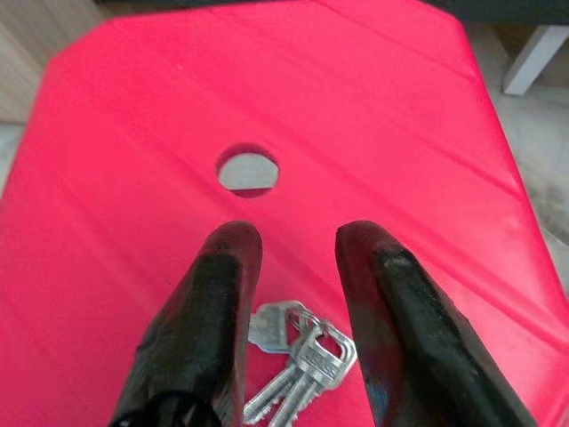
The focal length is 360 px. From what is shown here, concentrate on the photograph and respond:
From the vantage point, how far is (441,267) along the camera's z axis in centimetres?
14.6

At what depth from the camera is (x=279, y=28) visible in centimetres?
21.7

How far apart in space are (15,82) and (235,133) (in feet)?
1.85

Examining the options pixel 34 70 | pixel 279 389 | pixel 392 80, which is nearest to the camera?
pixel 279 389

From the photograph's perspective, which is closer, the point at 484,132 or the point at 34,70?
the point at 484,132

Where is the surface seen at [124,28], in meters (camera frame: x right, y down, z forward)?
(-0.101, -0.116, 0.230)

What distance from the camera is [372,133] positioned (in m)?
0.18

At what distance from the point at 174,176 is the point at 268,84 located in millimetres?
74

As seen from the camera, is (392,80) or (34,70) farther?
(34,70)

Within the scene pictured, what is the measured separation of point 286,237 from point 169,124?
3.61 inches

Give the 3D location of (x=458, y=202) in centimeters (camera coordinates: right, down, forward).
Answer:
(7.9, -0.3, 15.9)

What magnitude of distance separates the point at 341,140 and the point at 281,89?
4.7 centimetres

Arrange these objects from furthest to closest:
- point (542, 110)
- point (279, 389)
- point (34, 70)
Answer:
point (542, 110)
point (34, 70)
point (279, 389)

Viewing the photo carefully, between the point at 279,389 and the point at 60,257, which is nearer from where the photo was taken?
the point at 279,389

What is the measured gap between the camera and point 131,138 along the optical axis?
0.19 metres

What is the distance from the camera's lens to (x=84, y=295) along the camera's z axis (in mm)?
154

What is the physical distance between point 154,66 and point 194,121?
5.2 cm

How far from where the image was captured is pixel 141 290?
15.2 centimetres

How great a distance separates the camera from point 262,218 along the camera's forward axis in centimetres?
16.3

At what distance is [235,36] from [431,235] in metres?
0.16

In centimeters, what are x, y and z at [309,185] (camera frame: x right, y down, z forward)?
(1.3, -1.1, 17.0)

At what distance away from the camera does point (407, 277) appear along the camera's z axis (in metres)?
0.07

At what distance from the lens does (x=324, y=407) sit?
0.414 feet
